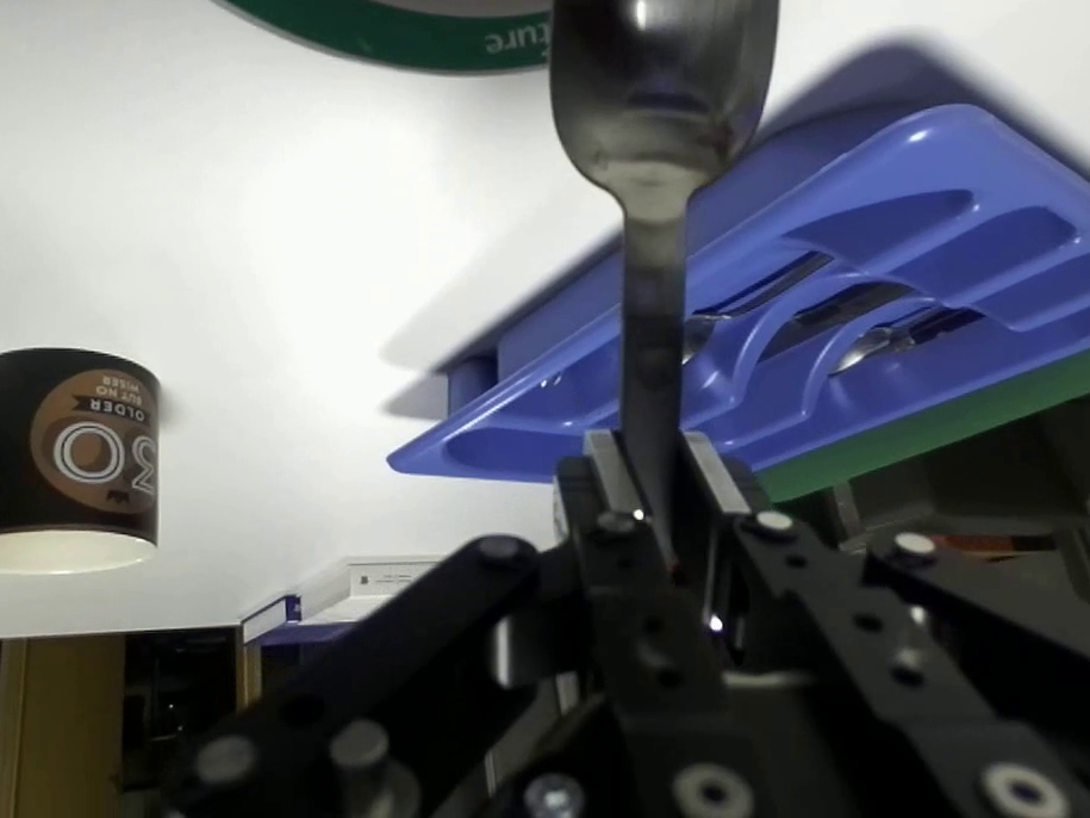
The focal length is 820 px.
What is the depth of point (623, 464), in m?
0.148
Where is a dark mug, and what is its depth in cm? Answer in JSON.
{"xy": [51, 503], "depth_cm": 35.5}
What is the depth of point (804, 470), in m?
0.739
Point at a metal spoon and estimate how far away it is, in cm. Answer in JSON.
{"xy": [665, 23], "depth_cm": 13.9}
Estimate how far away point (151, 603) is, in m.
0.993
